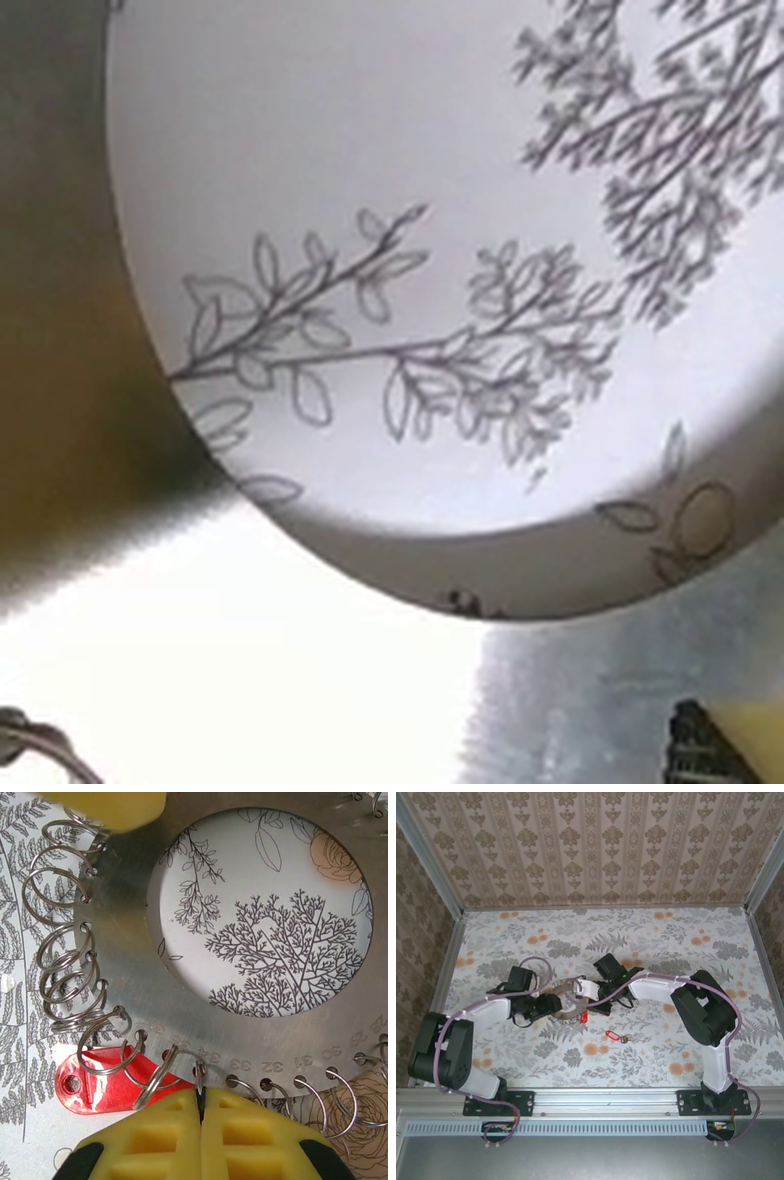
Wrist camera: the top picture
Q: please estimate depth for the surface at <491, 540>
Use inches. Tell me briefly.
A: It's about 5.2 inches away.
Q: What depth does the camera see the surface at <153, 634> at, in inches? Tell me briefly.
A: Around 4.5 inches.
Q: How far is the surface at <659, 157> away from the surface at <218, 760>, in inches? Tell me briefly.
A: approx 2.3 inches
